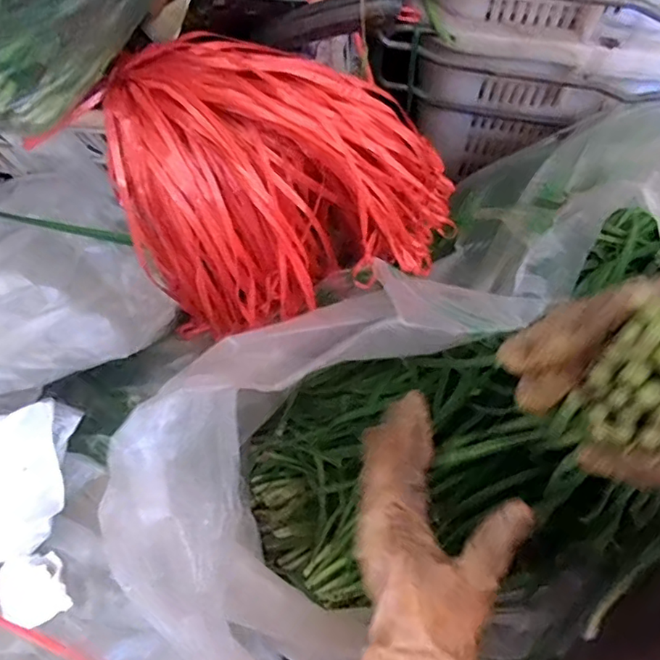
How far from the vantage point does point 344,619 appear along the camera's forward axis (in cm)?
38.1

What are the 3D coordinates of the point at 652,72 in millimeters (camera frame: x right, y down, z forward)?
(296, -236, 507)

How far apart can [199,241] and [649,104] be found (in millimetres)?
439

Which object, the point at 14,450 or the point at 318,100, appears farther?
the point at 14,450

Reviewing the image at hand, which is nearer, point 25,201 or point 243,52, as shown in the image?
point 243,52

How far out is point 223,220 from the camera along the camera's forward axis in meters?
0.391

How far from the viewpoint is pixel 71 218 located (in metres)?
0.516

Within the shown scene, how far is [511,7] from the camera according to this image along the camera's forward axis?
508 mm

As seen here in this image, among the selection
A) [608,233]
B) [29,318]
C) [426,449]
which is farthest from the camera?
[608,233]

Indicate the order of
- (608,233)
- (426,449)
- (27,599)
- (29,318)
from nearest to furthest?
(426,449) → (27,599) → (29,318) → (608,233)

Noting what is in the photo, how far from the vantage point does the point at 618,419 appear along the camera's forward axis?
209 mm

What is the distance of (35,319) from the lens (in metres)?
0.465

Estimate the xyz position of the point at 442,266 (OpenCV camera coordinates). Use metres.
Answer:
(0.102, -0.057, 0.501)

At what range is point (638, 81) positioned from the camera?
520 mm

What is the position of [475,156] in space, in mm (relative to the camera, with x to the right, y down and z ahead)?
(183, -218, 694)

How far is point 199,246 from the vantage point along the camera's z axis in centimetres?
42.1

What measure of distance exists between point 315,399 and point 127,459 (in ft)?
1.047

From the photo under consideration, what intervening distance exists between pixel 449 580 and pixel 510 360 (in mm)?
123

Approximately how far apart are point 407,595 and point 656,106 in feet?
1.638

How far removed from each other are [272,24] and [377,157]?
0.117m

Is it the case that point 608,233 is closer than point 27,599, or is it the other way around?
point 27,599

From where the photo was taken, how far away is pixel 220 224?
0.393 m

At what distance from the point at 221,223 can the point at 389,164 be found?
130mm
